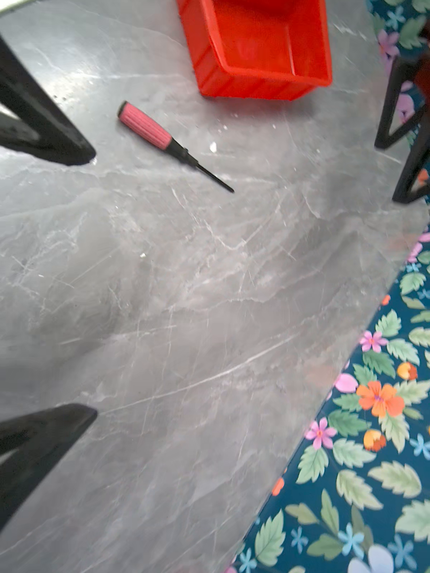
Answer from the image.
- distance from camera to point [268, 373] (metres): 0.464
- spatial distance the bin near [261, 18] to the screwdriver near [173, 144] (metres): 0.261
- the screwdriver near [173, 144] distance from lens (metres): 0.297
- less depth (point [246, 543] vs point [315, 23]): point [315, 23]
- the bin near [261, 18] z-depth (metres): 0.339
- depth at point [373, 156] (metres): 0.561
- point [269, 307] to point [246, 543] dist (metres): 0.449
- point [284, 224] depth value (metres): 0.434
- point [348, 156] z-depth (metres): 0.507
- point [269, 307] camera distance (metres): 0.443
